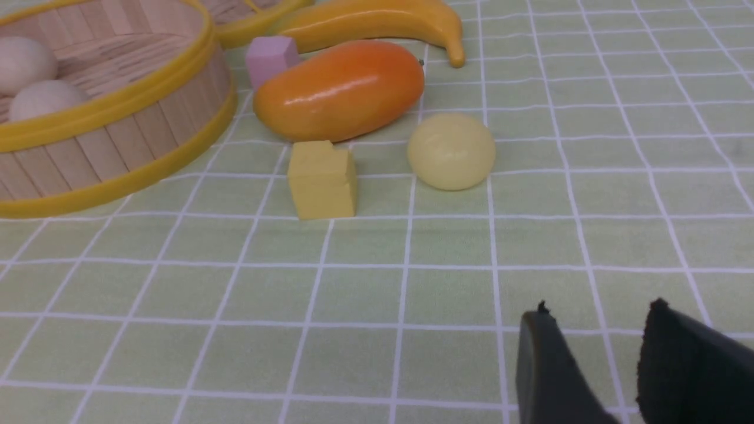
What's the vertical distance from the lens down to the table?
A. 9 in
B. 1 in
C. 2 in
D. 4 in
A.
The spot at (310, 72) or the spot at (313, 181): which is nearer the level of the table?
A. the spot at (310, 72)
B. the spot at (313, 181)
B.
